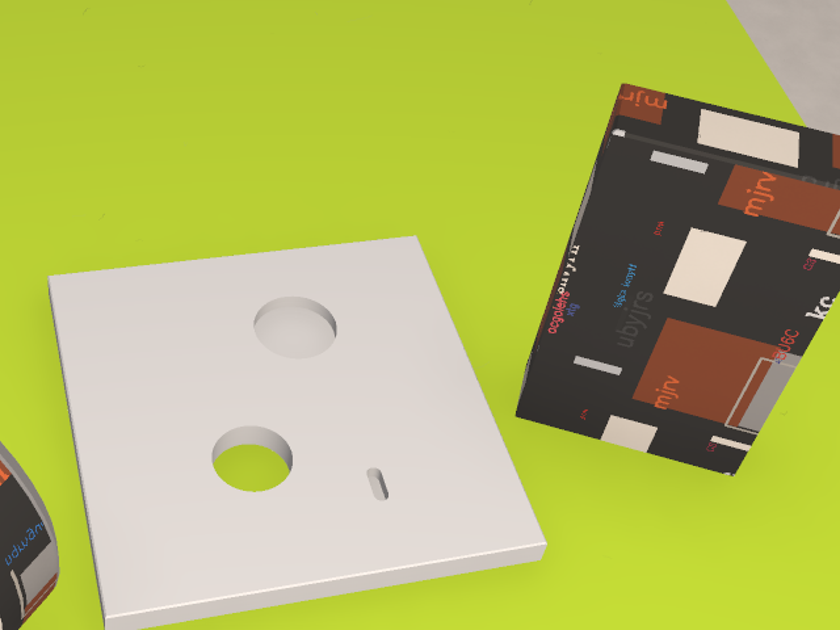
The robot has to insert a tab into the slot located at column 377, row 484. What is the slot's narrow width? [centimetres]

0.4

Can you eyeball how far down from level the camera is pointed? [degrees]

46

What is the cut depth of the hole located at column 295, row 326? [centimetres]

0.5

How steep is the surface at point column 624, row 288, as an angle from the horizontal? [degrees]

90

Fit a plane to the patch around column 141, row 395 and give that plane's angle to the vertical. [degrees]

90

